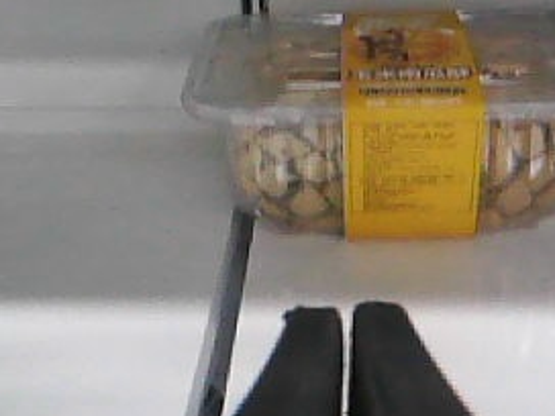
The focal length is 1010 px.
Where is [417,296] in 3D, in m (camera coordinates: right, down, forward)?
(0.071, 0.045, 0.512)

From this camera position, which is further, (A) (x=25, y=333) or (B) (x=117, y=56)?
(B) (x=117, y=56)

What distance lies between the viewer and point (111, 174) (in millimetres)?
658

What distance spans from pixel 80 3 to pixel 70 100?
7.1 cm

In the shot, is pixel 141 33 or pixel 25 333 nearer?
pixel 25 333

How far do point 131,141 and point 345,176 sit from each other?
210mm

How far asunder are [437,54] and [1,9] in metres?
0.307

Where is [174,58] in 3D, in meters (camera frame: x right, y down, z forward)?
(-0.070, -0.102, 0.690)

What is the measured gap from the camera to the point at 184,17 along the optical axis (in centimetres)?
67.7

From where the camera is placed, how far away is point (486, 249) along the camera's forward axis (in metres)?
0.550

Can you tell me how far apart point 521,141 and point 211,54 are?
0.195 meters

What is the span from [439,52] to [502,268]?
4.99 inches

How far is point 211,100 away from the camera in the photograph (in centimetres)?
54.4

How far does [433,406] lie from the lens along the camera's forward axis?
93 mm

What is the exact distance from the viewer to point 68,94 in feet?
2.328

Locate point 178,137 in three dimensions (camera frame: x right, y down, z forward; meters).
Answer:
(-0.067, -0.048, 0.698)

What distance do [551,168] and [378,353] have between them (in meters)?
0.463

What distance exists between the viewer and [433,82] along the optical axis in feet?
1.726

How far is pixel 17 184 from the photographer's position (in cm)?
65.4

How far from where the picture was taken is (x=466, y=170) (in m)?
0.530

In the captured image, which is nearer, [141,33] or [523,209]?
[523,209]

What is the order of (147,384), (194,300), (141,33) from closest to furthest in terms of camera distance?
(147,384) → (194,300) → (141,33)

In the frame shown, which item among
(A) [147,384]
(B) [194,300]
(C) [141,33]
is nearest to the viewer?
(A) [147,384]
